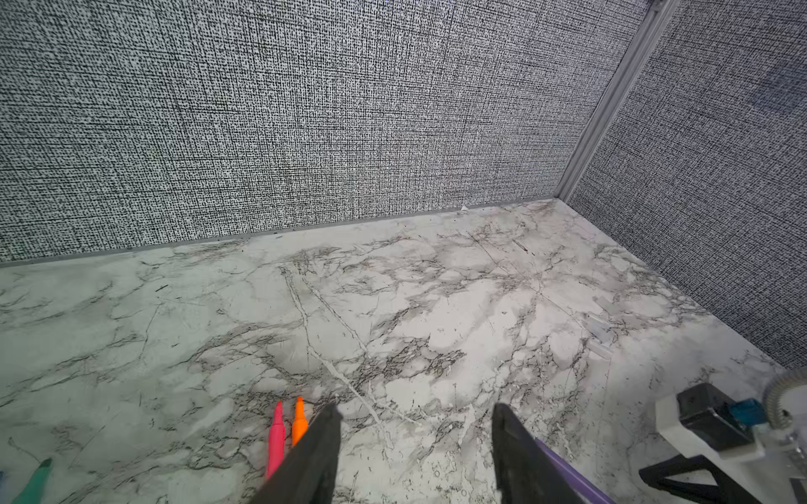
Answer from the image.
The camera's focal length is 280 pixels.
What's the z-distance of the pink pen seen at (276, 441) from the camera? Use a full sentence.
=> Relative to the camera, the pink pen seen at (276, 441) sits at a depth of 27.6 cm.
Whether the pink pen seen at (276, 441) is to the gripper's right. Write 1 for yes and 0 for no.
=> 0
